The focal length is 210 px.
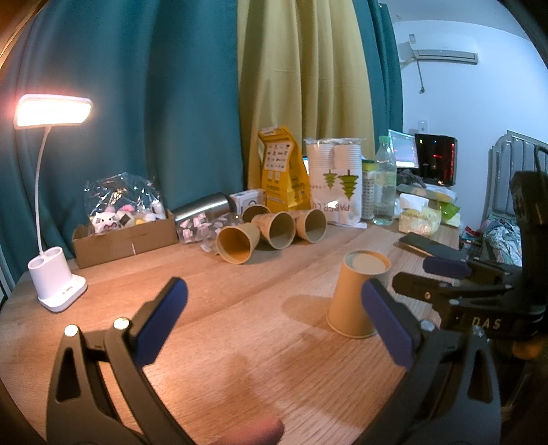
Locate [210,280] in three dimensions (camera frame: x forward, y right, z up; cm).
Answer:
(32.0, -10.0, -9.2)

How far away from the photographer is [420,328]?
0.060 m

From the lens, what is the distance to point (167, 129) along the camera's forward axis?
433 millimetres

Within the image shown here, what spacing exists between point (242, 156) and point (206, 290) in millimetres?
464

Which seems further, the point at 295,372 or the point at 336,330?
the point at 336,330

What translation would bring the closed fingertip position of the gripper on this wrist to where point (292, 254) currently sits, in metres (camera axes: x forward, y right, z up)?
(0.270, 0.040, -0.025)

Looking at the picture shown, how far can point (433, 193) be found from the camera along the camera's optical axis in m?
0.477

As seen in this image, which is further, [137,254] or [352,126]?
[352,126]

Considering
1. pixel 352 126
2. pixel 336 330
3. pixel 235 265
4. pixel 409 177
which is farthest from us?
pixel 352 126

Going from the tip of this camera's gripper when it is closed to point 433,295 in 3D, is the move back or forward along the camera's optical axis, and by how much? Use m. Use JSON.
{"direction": "back", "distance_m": 0.020}

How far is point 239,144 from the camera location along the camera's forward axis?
0.595 meters

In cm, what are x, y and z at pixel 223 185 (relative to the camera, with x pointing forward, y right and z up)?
(59.3, -14.0, 10.9)

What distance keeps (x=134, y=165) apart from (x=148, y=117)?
0.439 ft

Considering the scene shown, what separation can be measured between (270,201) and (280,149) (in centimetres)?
16.2

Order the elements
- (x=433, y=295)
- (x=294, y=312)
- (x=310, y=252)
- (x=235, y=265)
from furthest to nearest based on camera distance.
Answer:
(x=310, y=252) → (x=235, y=265) → (x=294, y=312) → (x=433, y=295)

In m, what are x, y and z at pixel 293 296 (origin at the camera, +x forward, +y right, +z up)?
(0.280, 0.029, -0.102)

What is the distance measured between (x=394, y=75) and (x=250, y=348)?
1993 mm

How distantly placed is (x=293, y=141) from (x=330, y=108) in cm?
37.0

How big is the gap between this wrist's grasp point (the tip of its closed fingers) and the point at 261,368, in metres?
0.113

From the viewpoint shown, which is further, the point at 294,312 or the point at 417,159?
the point at 417,159

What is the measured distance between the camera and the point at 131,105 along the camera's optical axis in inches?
15.07

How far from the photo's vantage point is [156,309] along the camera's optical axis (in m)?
0.077

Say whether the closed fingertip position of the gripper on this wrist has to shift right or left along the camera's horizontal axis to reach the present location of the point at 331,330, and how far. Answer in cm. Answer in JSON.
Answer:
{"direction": "right", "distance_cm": 6.8}

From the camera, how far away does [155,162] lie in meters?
0.468

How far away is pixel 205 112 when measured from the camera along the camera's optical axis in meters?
0.479

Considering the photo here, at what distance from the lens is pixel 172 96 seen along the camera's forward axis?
40.5cm

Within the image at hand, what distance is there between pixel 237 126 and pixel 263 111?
9.1cm
